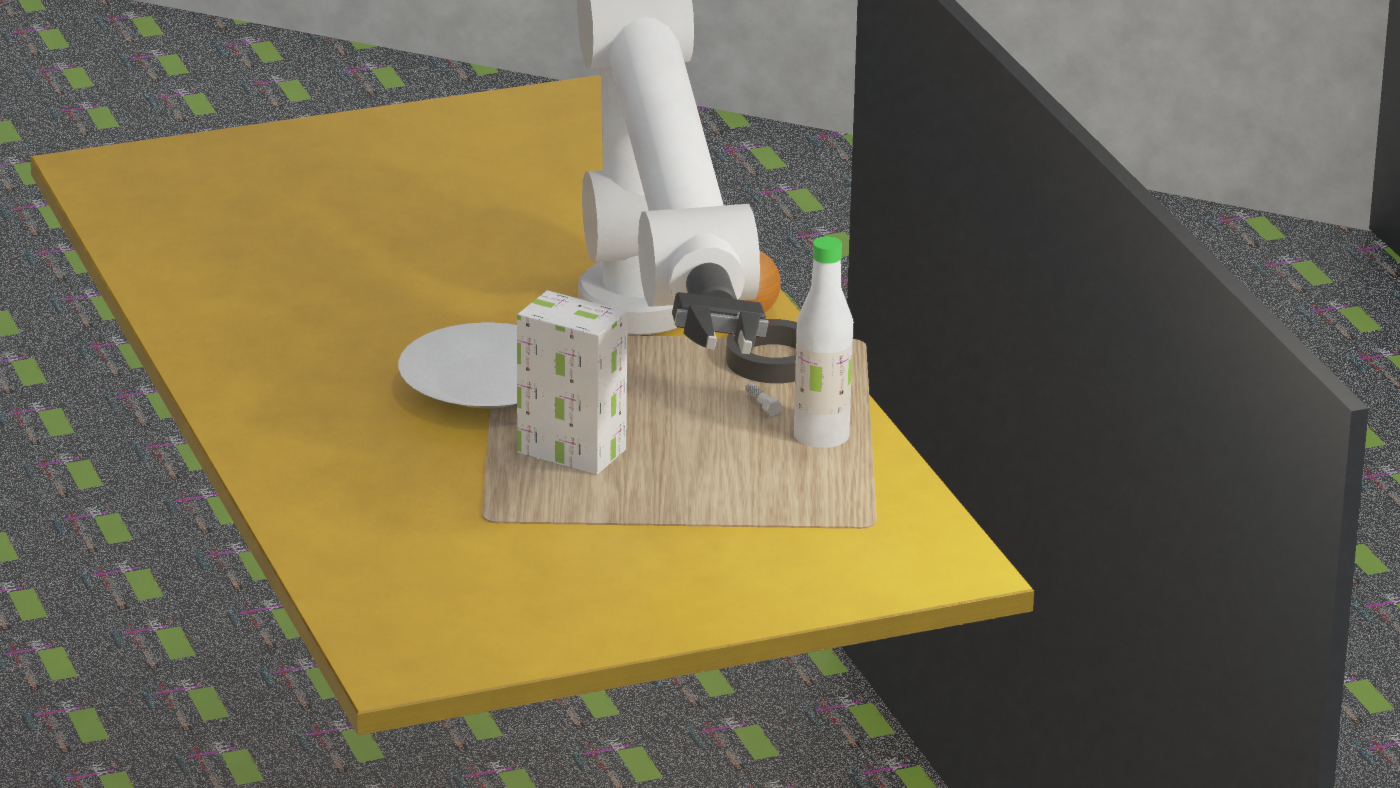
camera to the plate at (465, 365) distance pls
It's about 5.54 m away.

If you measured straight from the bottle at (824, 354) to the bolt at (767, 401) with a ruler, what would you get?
Estimated: 0.13 m.

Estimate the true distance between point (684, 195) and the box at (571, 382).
approx 0.23 m

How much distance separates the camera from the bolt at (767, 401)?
The camera is 5.45 m from the bolt at (767, 401).

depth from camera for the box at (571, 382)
Roughly 5.30 m.

